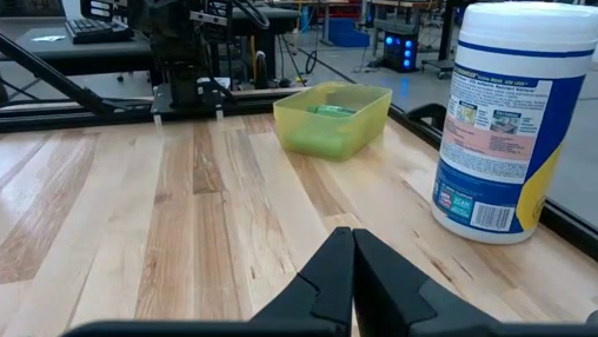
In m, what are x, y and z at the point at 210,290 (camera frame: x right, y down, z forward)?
(-0.074, 0.101, 0.319)

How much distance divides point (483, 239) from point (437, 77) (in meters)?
4.504

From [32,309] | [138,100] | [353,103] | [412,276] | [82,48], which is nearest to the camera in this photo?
[412,276]

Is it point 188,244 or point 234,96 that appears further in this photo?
point 234,96

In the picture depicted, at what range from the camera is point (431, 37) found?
5249mm

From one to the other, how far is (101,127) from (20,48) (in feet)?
0.530

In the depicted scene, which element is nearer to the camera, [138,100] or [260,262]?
[260,262]

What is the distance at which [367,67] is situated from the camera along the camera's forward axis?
4.493 meters

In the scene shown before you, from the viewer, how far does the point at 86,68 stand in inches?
41.25

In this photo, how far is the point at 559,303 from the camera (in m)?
0.298

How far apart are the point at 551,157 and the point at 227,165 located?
1.260 feet

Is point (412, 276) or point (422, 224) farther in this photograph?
point (422, 224)

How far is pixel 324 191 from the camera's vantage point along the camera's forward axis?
0.471m

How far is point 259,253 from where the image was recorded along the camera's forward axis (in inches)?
14.25

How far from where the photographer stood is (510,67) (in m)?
0.303

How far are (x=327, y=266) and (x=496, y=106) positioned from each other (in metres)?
0.299

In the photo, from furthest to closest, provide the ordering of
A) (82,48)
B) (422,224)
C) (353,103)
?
(82,48)
(353,103)
(422,224)

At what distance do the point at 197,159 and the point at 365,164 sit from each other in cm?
24.1

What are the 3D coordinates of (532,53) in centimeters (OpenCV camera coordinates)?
(18.2, -9.0, 29.3)

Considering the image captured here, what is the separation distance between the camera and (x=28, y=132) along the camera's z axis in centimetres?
66.3

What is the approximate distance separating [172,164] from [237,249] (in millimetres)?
227

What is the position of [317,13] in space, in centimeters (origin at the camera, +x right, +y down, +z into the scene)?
(23.5, -196.4, 491.3)

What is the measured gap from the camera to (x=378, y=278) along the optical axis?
7.4 centimetres
